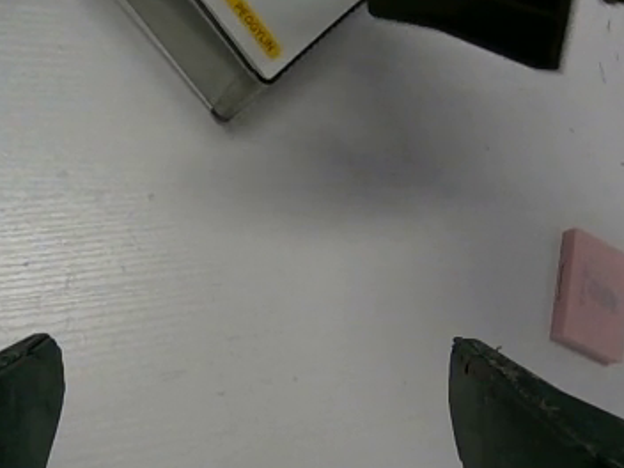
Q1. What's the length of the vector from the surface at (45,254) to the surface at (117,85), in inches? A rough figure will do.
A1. Roughly 4 in

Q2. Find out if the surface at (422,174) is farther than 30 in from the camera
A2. No

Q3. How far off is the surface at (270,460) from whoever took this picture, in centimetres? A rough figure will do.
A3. Roughly 32 cm

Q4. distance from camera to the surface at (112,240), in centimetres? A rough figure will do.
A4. Roughly 31 cm

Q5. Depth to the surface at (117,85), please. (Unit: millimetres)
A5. Roughly 328 mm

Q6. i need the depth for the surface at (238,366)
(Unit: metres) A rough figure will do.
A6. Roughly 0.32 m

